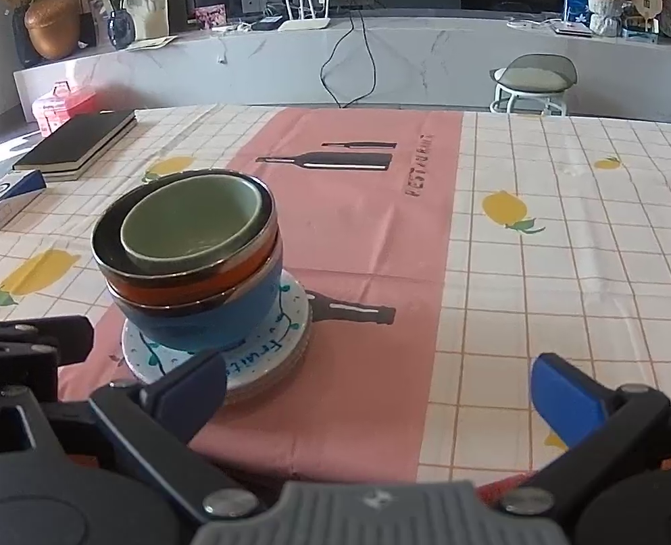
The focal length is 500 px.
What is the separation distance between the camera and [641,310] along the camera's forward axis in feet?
1.217

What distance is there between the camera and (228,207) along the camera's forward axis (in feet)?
1.180

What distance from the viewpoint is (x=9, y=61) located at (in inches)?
87.81

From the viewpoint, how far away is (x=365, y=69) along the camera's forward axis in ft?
5.995

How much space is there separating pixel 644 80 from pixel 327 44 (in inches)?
48.86

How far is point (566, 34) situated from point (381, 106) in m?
0.774

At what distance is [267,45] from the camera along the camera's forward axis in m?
1.856

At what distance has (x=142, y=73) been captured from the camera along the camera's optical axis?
2039 millimetres

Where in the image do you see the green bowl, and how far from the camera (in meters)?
[188,221], 0.363 meters

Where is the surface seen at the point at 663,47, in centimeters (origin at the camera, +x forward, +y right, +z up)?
(148.9, 124.0, 84.6)

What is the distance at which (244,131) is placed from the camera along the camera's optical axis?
740 millimetres

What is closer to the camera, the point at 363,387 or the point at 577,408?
the point at 577,408

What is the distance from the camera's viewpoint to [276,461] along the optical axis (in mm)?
310

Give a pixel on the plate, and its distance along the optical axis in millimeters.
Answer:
[269, 346], 358 millimeters

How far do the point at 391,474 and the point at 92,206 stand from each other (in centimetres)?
51.2

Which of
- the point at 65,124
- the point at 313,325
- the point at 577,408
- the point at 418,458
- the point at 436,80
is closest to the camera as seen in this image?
the point at 577,408

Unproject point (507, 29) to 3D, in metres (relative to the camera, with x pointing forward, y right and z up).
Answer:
(1.646, 0.629, 0.900)

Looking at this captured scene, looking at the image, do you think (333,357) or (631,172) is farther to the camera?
(631,172)

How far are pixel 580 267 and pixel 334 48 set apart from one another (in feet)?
5.373
